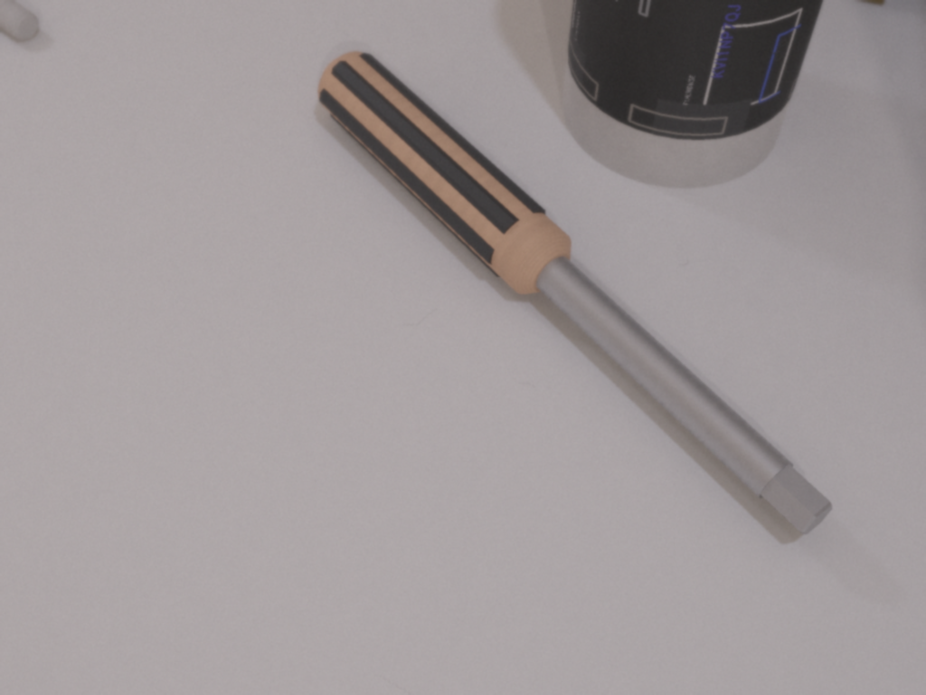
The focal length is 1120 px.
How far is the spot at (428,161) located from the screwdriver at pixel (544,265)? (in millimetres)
36 mm
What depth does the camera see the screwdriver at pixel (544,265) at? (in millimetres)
225 mm
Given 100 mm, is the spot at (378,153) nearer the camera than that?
Nope
